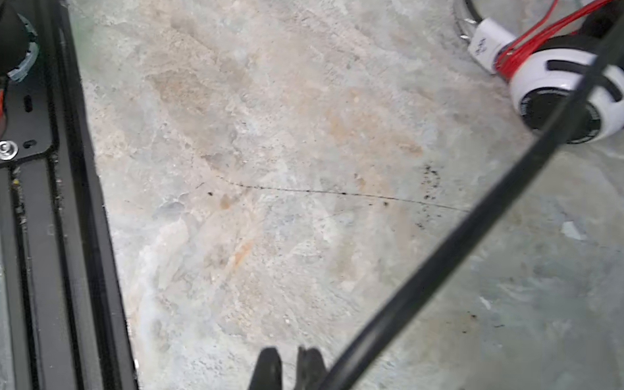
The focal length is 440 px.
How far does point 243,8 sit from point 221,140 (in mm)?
137

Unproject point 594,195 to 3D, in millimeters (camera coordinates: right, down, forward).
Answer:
(273, -4, 456)

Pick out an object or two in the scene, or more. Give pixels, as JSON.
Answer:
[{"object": "thin black cable", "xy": [481, 227]}]

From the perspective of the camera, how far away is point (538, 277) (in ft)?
1.400

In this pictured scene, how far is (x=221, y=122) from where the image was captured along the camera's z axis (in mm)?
403

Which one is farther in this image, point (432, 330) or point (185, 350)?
point (432, 330)

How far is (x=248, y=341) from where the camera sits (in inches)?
14.61

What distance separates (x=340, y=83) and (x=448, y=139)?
117 millimetres

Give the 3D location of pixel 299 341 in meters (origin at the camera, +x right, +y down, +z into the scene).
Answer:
(-0.011, 0.106, 0.378)

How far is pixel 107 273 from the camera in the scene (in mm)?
366

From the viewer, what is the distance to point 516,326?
1.355ft

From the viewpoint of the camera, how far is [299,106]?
0.421m

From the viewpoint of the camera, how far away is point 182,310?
366 millimetres

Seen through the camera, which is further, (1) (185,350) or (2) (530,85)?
(2) (530,85)

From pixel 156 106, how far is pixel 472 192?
0.303 m

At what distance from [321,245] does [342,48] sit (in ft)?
0.614

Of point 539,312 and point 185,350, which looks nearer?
point 185,350

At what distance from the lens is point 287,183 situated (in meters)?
0.403
